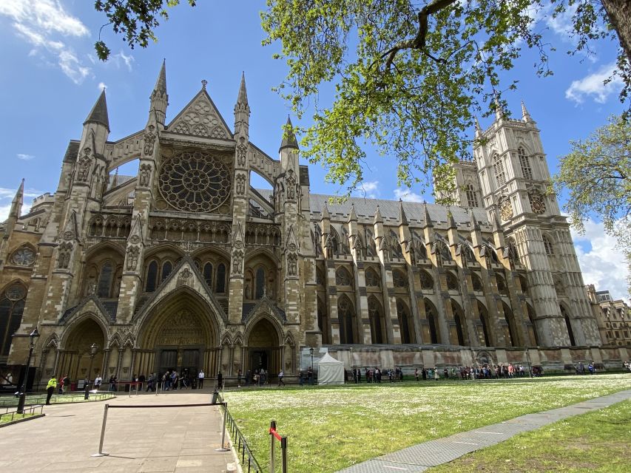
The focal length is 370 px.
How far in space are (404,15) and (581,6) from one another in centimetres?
446

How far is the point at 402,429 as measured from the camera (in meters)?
7.51

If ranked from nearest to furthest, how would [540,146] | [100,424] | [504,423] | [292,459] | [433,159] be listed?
[292,459], [504,423], [100,424], [433,159], [540,146]

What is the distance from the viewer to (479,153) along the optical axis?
63.8 m

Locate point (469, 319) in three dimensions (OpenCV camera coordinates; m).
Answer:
(17.80, 9.63, 43.25)

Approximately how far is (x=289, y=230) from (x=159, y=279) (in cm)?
999

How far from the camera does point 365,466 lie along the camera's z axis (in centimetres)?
503

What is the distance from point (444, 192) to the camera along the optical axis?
1439 cm

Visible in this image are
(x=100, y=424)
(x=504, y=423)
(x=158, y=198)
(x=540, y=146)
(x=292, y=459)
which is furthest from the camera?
(x=540, y=146)

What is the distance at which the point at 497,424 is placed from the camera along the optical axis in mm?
7691

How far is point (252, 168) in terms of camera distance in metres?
31.3

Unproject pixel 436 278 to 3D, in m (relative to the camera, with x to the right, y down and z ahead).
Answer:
(14.50, 5.03, 44.97)

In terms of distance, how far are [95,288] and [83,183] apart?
24.7 feet

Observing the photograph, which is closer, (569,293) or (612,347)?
(612,347)

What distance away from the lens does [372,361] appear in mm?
28766

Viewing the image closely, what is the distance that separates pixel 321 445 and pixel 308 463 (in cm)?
118

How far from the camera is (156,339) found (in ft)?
82.8

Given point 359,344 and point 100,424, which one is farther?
point 359,344

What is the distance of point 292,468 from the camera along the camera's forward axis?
5.16m

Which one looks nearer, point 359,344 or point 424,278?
point 359,344

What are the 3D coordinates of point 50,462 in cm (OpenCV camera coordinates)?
(-412, 352, 582)

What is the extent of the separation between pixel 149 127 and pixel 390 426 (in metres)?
28.2

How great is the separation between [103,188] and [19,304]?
1266 cm
